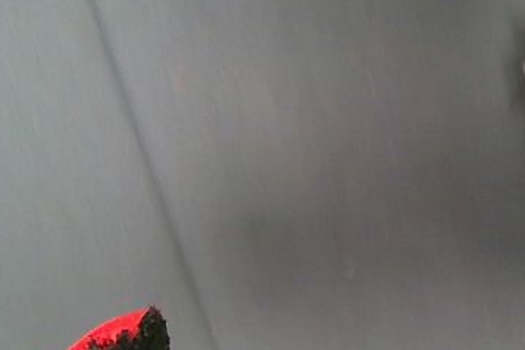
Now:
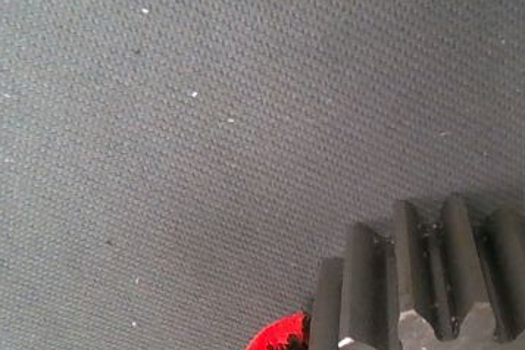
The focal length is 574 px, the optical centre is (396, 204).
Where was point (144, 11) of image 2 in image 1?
out of view
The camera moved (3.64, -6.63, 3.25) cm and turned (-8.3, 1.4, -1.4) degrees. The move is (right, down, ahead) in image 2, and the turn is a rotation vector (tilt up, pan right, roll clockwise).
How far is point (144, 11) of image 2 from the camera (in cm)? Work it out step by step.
In image 1: out of view, so can't triangulate
Depth by eye ~ 7.0 cm
